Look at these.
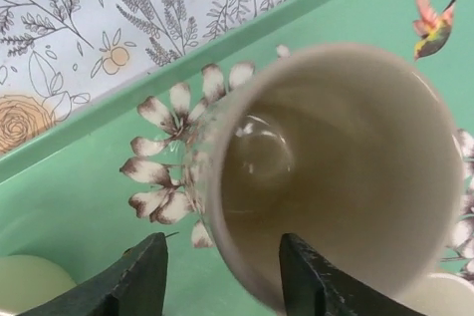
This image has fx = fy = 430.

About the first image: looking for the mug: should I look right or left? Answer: Right
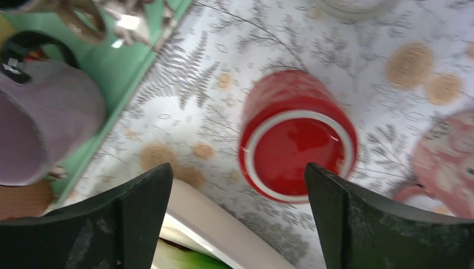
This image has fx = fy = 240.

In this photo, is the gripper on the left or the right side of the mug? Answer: Right
